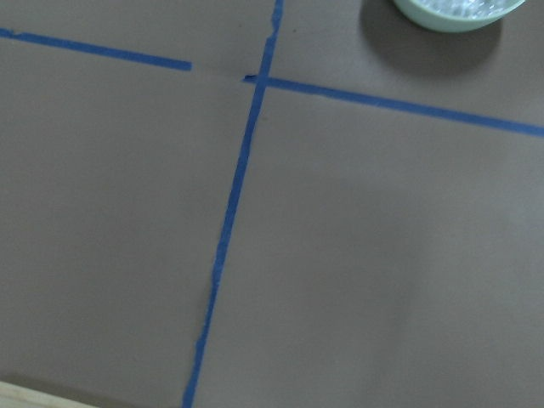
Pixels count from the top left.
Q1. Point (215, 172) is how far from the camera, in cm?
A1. 37.7 cm

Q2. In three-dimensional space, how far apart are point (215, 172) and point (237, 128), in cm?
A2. 4.7 cm

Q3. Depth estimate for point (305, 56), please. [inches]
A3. 15.2 in

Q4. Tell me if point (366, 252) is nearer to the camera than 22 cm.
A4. no

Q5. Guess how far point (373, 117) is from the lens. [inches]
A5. 14.8 in

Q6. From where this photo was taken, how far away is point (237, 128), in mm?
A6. 381 mm

